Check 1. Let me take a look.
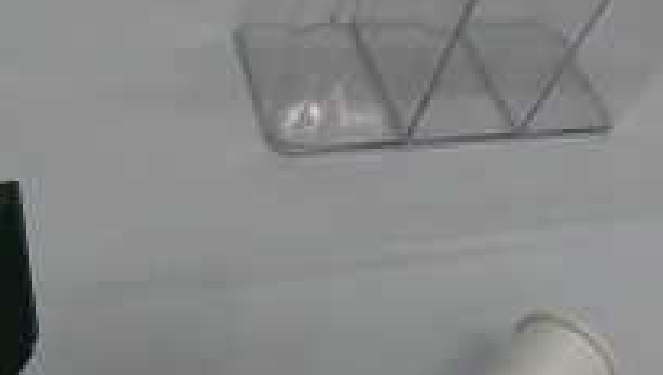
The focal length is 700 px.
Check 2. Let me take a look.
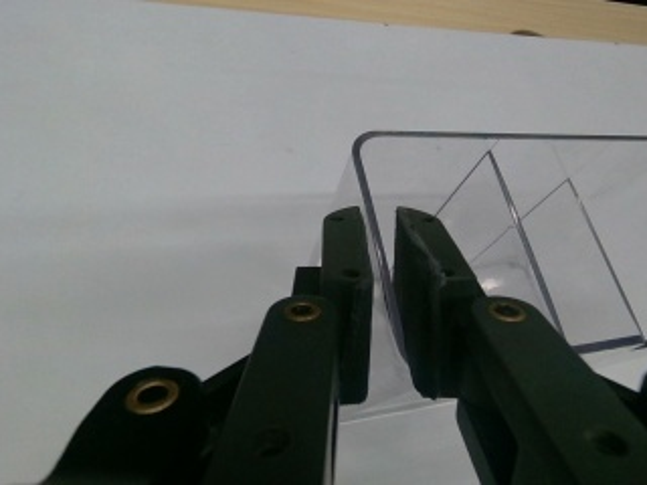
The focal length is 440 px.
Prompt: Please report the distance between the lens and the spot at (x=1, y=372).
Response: Around 16.2 cm.

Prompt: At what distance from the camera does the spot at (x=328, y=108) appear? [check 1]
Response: The camera is 21.7 cm from the spot at (x=328, y=108).

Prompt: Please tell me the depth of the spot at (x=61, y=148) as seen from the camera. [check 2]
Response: About 20.8 cm.

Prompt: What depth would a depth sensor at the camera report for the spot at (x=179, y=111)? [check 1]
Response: The depth is 21.1 cm.

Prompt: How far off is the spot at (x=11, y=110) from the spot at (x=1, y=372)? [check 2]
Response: About 12.4 cm apart.

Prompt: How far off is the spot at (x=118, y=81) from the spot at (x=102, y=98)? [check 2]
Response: That's roughly 1.3 cm.

